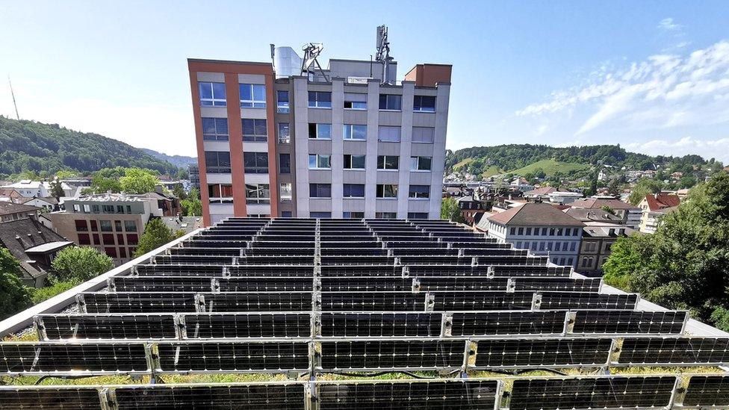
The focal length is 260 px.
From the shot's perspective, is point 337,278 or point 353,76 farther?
point 353,76

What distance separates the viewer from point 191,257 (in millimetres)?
12711

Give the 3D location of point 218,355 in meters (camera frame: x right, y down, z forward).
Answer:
(-3.62, 3.72, 6.55)

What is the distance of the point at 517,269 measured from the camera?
1259 cm

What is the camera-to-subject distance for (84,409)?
5.43 metres

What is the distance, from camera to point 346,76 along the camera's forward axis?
124 feet

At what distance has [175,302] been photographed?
27.5 feet

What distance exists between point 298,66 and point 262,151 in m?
14.1

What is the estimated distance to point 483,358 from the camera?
704cm

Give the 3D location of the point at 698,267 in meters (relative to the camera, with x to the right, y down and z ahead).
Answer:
(31.24, 5.88, 24.77)

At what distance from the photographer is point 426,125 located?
104 ft

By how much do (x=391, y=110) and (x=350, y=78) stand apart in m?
8.67

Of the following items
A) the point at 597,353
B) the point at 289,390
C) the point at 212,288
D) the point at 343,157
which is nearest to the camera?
the point at 289,390

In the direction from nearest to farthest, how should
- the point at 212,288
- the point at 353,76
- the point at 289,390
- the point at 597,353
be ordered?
1. the point at 289,390
2. the point at 597,353
3. the point at 212,288
4. the point at 353,76

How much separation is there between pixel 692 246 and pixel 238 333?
131 feet

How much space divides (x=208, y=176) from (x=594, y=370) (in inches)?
1368

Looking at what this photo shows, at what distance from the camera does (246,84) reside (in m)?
29.5

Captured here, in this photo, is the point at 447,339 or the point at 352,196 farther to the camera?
the point at 352,196

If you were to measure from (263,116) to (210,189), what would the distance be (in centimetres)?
1067

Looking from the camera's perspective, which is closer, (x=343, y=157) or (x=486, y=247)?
(x=486, y=247)

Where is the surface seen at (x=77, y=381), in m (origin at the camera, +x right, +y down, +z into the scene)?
(-7.03, 4.31, 6.47)

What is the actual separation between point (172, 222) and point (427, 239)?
239ft

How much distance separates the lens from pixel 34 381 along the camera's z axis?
635cm
